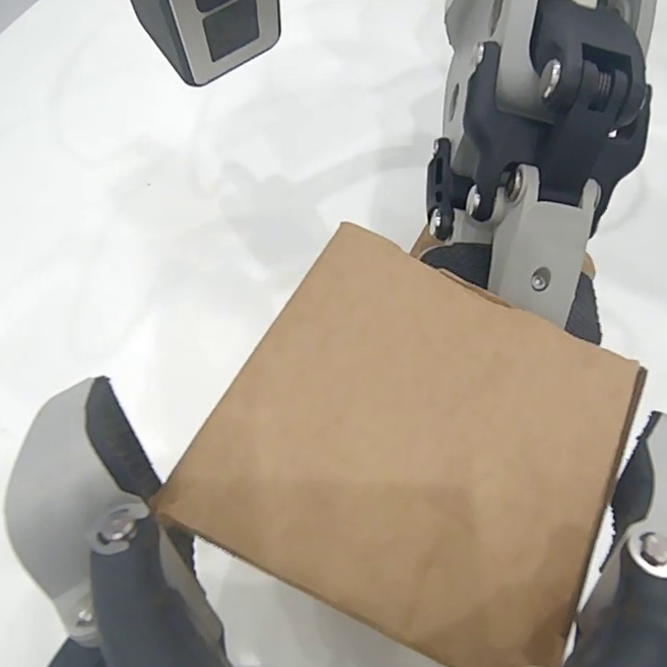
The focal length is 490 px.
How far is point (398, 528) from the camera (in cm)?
9.5
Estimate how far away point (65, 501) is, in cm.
7.7
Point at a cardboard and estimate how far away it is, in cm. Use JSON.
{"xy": [415, 450], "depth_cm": 10.1}
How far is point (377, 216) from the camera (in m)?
0.23
